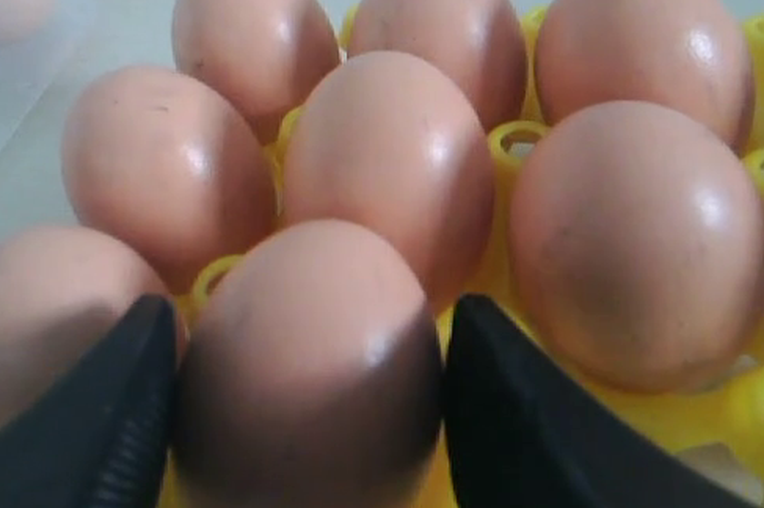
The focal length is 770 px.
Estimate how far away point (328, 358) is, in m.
0.099
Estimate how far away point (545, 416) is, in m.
0.084
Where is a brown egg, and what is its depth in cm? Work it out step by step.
Location: (309, 410)
Edge pixels: (178, 388), (438, 388)
Span in the image = 438 - 178 = 260 px
True span ≈ 3.6 cm
Distance = focal length × true span / span in the image = 770 × 3.6 / 260 = 10.7 cm
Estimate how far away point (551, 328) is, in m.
0.131
